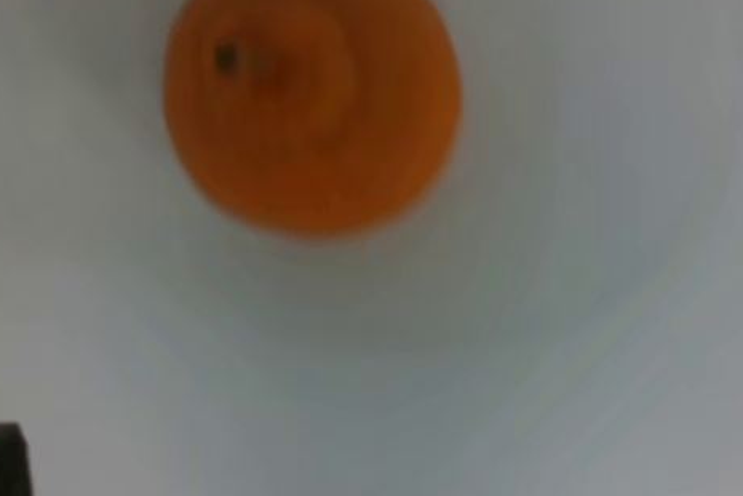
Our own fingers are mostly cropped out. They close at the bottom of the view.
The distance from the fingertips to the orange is 13.2 cm.
